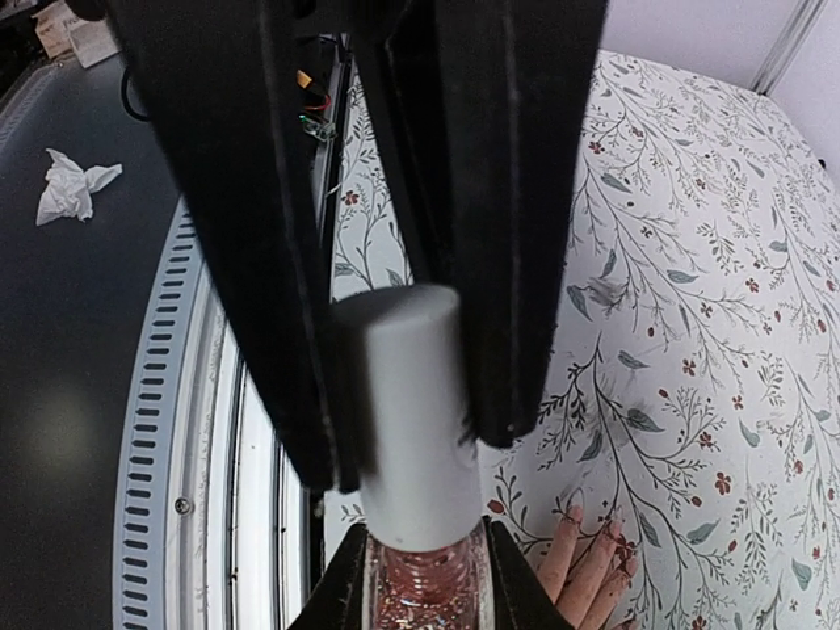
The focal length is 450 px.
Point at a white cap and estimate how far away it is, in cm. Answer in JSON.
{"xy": [398, 334], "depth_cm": 4.1}
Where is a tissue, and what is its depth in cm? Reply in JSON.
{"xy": [66, 197], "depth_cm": 30.7}
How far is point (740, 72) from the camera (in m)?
0.58
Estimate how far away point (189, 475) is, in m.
0.24
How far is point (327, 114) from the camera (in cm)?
39.5
